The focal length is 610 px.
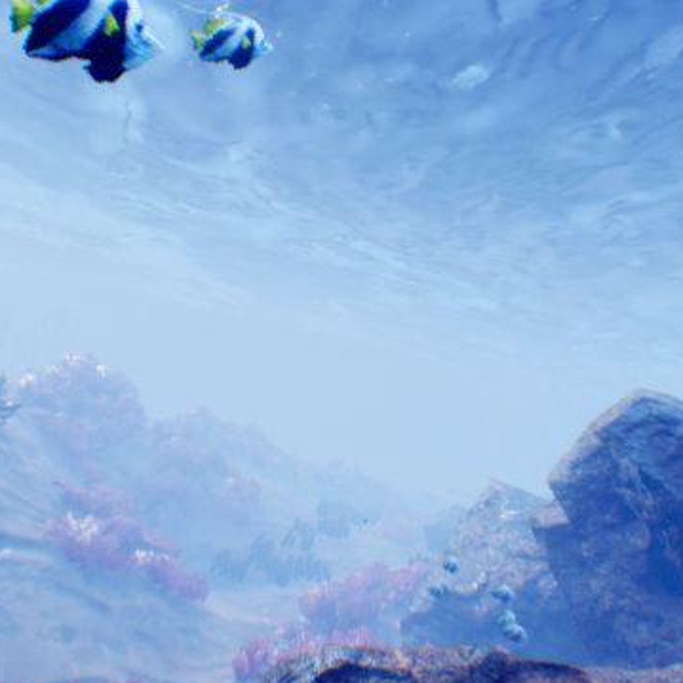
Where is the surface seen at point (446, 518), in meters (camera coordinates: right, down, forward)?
(4.21, 6.81, 26.04)

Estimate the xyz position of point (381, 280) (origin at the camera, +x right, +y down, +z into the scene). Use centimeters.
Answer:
(256, -420, 3898)

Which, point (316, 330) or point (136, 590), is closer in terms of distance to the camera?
point (136, 590)

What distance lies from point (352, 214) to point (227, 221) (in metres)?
8.43

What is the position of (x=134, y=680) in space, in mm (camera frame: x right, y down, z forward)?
(-2898, 4589, 9386)

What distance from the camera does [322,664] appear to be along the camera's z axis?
15.0ft

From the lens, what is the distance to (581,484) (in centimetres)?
862

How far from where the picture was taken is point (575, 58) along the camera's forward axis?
12.6 metres

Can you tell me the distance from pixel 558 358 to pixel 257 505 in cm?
4136

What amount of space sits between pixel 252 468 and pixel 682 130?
22.1 m

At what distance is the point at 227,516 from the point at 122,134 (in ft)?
47.4

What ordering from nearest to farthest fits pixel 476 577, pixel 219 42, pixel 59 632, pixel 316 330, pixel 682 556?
1. pixel 219 42
2. pixel 682 556
3. pixel 59 632
4. pixel 476 577
5. pixel 316 330

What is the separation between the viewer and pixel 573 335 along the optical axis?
149 feet

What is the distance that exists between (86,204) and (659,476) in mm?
33649

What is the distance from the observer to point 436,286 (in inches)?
1483

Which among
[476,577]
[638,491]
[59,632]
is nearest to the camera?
[638,491]

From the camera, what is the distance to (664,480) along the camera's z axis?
22.2 ft

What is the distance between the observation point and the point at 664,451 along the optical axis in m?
6.91

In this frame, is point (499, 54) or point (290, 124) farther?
point (290, 124)

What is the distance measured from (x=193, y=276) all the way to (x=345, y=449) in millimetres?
31856

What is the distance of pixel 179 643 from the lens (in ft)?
39.2

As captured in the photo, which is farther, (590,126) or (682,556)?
(590,126)

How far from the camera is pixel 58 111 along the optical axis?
826 inches
